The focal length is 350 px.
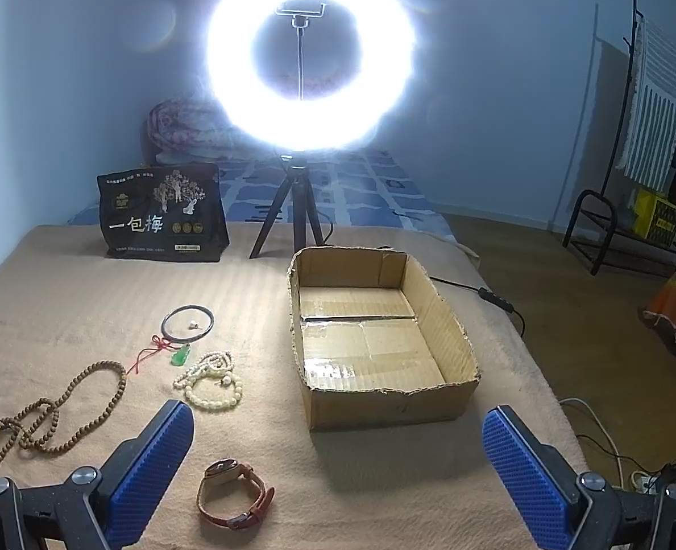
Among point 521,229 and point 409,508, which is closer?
point 409,508

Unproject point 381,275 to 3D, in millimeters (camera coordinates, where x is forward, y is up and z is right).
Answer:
(521, -1, 65)

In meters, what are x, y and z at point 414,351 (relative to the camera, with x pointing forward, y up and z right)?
(0.412, -0.092, 0.093)

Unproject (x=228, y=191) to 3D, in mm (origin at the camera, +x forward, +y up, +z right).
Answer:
(918, 235, -302)

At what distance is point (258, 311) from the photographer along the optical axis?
1.516ft

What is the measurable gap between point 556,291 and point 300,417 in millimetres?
1366

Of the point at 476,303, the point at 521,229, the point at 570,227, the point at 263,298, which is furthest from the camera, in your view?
the point at 521,229

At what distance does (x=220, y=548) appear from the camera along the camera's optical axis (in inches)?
7.72

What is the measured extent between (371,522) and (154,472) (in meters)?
0.23

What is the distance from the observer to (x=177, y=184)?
1.699 feet

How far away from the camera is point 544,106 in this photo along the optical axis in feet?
5.14

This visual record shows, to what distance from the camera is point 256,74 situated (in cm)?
43.0

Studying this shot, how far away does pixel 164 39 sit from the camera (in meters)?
1.09

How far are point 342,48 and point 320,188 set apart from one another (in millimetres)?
595

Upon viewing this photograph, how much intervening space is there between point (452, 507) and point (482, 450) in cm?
7.5

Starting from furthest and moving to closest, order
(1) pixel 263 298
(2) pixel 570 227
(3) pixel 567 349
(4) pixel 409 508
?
(2) pixel 570 227
(3) pixel 567 349
(1) pixel 263 298
(4) pixel 409 508

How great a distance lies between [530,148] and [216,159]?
165.5cm

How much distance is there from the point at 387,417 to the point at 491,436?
0.22m

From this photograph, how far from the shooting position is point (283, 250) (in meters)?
0.62

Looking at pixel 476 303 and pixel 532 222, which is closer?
pixel 476 303

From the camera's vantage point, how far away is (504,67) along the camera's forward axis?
1.48 m

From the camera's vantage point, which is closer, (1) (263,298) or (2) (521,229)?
(1) (263,298)

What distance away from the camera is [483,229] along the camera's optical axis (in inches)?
69.95
